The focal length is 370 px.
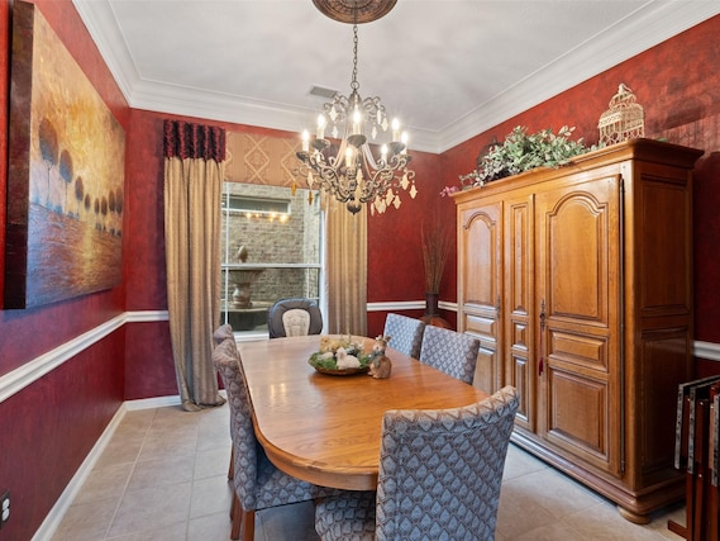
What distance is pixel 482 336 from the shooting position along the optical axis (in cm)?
312

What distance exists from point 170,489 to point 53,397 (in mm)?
870

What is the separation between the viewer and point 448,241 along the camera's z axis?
4.42 meters

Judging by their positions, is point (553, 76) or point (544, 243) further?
point (553, 76)

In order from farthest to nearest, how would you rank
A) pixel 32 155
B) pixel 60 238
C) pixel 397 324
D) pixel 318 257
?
pixel 318 257
pixel 397 324
pixel 60 238
pixel 32 155

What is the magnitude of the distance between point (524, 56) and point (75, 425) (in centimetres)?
395

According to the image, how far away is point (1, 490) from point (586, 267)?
9.86 ft

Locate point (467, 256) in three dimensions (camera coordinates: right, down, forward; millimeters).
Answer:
(951, -123, 3328)

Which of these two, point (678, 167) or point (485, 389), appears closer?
point (678, 167)

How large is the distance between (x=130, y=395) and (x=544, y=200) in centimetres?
384

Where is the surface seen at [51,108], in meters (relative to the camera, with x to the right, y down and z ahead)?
(-1.39, -0.73, 1.67)

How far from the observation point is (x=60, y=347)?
6.34 ft

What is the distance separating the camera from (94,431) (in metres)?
2.56

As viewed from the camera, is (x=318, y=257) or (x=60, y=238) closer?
(x=60, y=238)

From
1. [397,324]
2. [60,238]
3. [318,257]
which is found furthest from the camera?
[318,257]

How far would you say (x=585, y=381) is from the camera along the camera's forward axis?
2.27 metres

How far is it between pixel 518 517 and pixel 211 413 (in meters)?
2.59

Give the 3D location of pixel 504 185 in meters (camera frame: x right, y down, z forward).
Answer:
(1.11, -0.65, 2.89)

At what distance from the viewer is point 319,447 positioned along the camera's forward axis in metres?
1.24

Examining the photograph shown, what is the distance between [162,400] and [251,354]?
1743 millimetres

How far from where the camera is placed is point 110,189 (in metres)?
2.70

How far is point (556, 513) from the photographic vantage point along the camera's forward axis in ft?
6.82

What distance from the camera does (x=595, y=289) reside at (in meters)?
2.22
